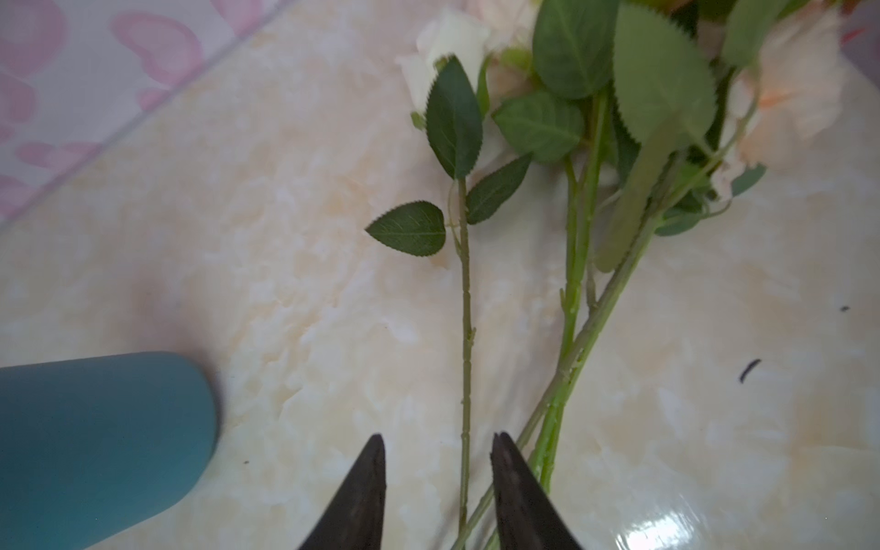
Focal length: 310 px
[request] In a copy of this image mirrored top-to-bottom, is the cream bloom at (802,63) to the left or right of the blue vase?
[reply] Right.
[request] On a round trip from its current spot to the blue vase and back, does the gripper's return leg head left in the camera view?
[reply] No.
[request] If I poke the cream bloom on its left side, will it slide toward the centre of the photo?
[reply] No.
